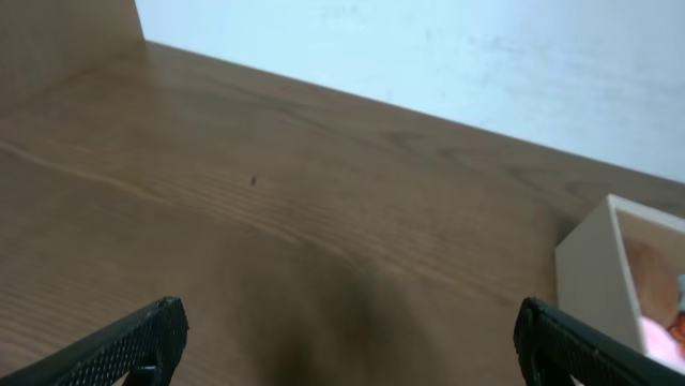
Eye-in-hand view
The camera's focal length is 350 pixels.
- In image terms, is the brown plush at (655, 278) left of the end effector?
- No
- In gripper-forward terms, how far away is the brown plush at (655, 278) from the tips? I need it in centimeters. A rough figure will do.
- Approximately 19 cm
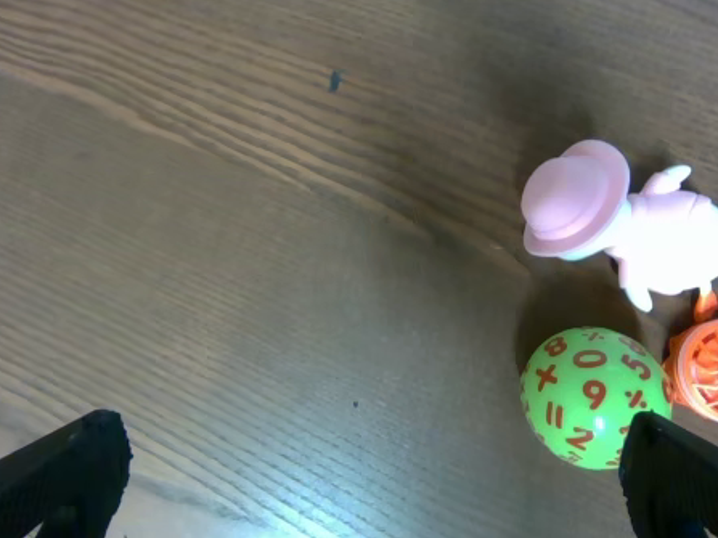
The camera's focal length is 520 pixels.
- In image terms, is the pink toy at (667, 233) left of the end effector?
- No
- In gripper-forward terms, how far away is the green numbered ball at (591, 376) from the tips? I need it in centimeters. A rough figure will do.
- Approximately 11 cm
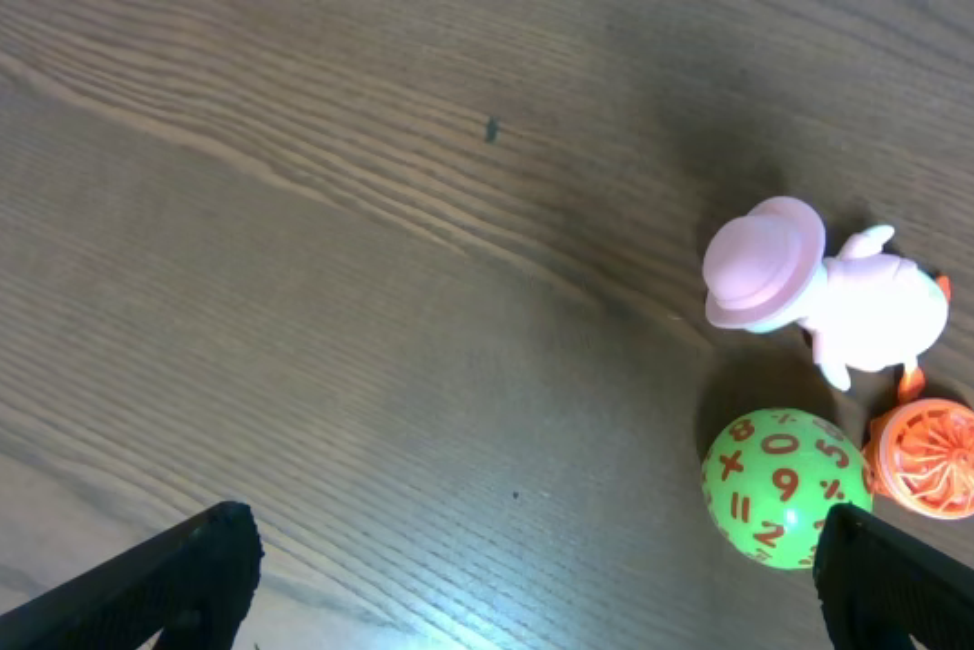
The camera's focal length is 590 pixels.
- In image terms, is the green numbered ball at (782, 462) left of the end effector?
- No
- In gripper-forward terms, how far away is the green numbered ball at (782, 462) from the tips? I need it in centimeters. A rough figure will do.
- Approximately 11 cm
